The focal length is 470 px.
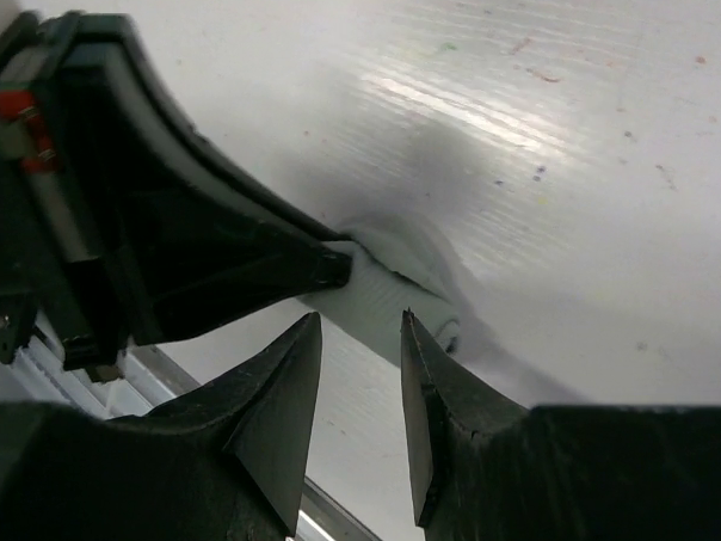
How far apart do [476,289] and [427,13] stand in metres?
0.12

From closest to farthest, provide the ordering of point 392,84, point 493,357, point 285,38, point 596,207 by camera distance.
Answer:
1. point 596,207
2. point 493,357
3. point 392,84
4. point 285,38

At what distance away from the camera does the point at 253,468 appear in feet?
0.25

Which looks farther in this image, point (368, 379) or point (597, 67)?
point (368, 379)

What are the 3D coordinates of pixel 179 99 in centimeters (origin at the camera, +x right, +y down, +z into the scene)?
(-10.9, -10.3, 28.3)

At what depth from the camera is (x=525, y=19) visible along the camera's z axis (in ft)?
0.61

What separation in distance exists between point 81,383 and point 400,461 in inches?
9.63

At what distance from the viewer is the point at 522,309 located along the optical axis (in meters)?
0.19

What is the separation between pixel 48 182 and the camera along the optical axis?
0.12 meters

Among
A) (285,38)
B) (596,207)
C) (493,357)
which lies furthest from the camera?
(285,38)

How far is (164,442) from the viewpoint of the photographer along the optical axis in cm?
4.7

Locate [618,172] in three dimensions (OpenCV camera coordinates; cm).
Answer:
(9.6, -3.6, 17.0)

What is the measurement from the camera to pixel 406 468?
214mm

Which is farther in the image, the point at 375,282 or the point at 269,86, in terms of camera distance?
the point at 269,86

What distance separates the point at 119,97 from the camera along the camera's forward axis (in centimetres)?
11.8

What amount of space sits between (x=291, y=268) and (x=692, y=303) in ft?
0.48

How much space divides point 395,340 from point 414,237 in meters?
0.05

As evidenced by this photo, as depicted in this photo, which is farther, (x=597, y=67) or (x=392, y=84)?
(x=392, y=84)

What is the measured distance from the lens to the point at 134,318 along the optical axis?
0.16 m

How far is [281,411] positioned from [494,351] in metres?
0.12

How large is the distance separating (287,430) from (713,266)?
5.98 inches

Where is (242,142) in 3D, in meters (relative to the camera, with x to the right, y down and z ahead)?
(-0.065, -0.070, 0.259)

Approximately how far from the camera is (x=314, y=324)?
0.14 meters
